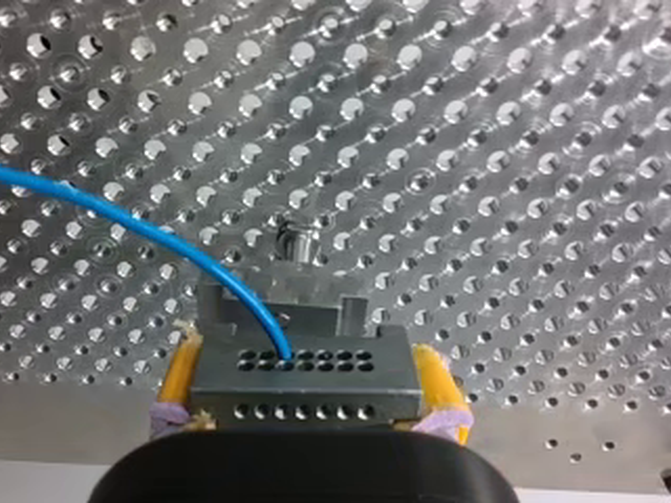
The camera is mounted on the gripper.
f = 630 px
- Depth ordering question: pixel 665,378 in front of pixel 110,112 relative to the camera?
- Nope
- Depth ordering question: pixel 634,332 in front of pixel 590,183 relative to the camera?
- Nope
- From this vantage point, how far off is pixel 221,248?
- I'd estimate 28.5 cm.
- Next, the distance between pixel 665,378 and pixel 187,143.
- Best guess: 25.7 cm.
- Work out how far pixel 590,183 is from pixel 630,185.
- My estimate is 1.6 cm.
